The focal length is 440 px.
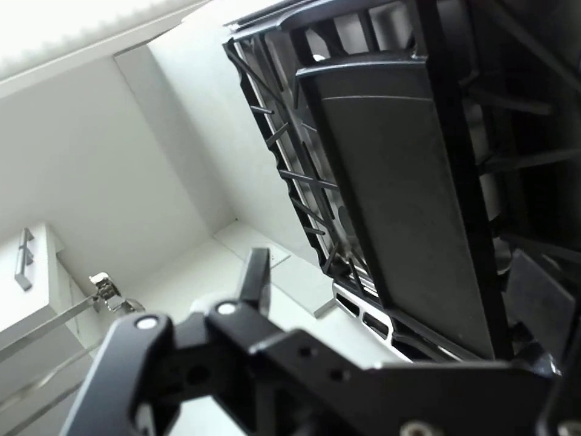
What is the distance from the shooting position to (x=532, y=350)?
483 mm

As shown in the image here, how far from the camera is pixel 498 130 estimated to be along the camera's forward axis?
0.40 meters

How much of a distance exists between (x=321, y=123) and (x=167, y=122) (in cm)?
97.9

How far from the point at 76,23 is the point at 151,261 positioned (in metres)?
0.75

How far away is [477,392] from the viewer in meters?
0.09

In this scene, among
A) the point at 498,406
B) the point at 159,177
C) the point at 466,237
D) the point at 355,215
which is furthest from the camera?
the point at 159,177

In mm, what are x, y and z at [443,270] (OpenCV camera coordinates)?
(178, 61, 510)

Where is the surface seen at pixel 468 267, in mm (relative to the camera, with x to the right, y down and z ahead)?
(187, 52, 461)

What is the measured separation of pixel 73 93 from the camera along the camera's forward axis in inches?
50.89

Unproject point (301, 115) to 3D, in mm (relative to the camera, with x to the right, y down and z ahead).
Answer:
(16, -147, 641)

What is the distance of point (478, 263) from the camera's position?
443 millimetres

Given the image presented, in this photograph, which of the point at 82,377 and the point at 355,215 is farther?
the point at 82,377

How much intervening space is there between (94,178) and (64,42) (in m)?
0.40

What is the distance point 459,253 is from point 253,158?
0.69 meters

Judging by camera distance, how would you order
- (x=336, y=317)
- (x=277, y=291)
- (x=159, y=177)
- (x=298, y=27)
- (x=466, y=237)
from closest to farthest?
1. (x=466, y=237)
2. (x=298, y=27)
3. (x=336, y=317)
4. (x=277, y=291)
5. (x=159, y=177)

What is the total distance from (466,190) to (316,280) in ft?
2.28

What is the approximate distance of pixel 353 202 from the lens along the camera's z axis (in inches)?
23.67

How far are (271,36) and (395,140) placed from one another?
0.866 ft

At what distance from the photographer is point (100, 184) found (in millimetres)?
1372

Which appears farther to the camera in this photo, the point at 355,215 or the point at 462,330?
the point at 355,215

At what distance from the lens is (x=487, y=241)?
0.44m

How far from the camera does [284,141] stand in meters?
0.78
